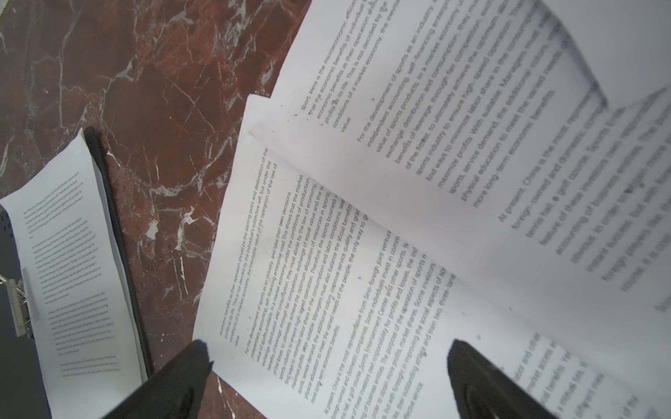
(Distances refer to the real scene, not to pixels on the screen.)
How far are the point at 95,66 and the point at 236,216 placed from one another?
0.798 ft

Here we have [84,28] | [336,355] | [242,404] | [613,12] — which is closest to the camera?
[613,12]

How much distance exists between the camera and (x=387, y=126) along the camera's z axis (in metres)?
0.143

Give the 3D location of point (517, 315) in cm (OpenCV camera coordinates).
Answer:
(8.9, 4.9, 12.3)

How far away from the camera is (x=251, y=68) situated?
17.8 centimetres

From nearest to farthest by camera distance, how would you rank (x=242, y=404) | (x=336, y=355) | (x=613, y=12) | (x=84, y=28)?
(x=613, y=12)
(x=336, y=355)
(x=242, y=404)
(x=84, y=28)

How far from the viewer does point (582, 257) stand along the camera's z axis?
11.4cm

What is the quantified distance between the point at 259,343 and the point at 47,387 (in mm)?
387

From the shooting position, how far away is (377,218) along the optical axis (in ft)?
0.473

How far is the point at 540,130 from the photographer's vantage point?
118mm

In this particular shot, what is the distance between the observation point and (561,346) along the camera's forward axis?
117 mm

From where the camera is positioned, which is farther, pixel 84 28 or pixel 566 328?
pixel 84 28

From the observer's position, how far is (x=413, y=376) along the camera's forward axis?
142 mm

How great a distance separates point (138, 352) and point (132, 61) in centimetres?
26.7

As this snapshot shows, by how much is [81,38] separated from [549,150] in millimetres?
433

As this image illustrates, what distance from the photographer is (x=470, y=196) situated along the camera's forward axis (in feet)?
0.422

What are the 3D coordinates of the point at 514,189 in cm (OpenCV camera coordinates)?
(8.7, -0.9, 12.2)

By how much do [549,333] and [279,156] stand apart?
0.174 metres

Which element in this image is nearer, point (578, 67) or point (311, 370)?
point (578, 67)

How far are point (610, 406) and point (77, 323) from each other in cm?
46.7

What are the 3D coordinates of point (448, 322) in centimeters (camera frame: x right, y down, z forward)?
(6.1, 5.8, 13.5)

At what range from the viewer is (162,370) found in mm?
74

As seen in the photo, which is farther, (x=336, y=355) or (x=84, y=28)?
(x=84, y=28)
